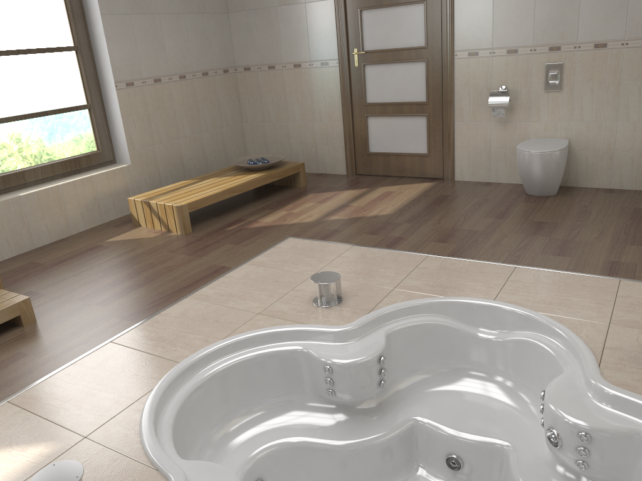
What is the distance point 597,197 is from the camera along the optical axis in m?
4.03

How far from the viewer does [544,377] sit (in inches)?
94.0

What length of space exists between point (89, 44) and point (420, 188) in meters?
2.92

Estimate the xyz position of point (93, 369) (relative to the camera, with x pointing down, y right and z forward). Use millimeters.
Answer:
(554, -972, 2377)

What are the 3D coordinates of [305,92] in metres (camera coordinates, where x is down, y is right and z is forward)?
(-1.42, -0.15, 5.32)

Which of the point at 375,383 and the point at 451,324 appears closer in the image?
the point at 375,383

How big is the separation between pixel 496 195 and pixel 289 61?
2.37 m

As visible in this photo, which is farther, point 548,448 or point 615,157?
point 615,157

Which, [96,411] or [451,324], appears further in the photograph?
[451,324]

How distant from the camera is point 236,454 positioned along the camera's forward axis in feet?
7.80

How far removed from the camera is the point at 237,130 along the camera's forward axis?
5.78m

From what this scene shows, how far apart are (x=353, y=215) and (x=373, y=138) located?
1273 mm

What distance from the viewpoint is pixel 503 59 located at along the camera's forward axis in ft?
14.1

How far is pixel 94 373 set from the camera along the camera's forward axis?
7.70ft

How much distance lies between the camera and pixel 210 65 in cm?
534

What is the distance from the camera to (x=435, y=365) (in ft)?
8.92

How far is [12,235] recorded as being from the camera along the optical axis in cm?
388

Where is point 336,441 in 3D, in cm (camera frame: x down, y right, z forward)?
(87, 7, 241)

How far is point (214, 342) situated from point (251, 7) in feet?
12.8

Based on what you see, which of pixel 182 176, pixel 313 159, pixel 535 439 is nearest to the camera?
pixel 535 439

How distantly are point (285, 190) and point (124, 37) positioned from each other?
1815 mm

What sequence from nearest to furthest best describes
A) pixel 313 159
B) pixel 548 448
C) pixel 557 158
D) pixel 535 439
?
pixel 548 448, pixel 535 439, pixel 557 158, pixel 313 159

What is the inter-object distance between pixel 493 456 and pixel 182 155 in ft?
12.7
